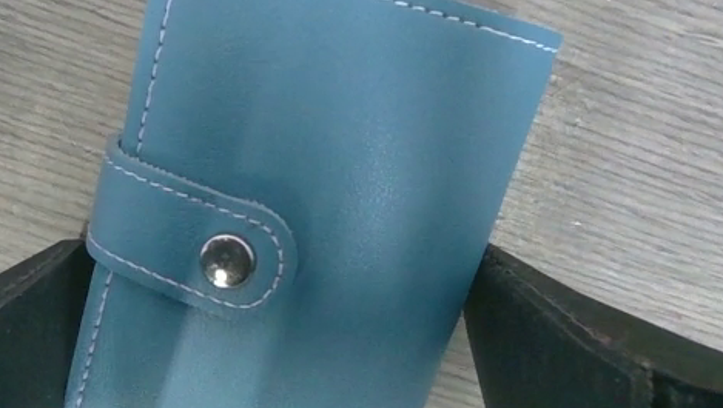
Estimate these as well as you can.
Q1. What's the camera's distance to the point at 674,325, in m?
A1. 0.165 m from the camera.

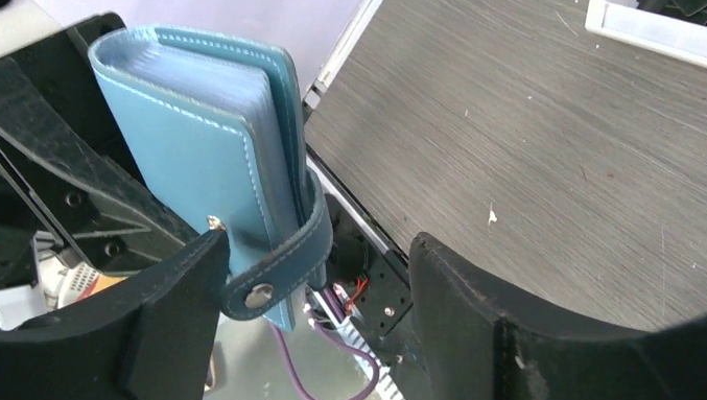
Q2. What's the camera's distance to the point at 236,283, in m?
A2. 0.138 m from the camera.

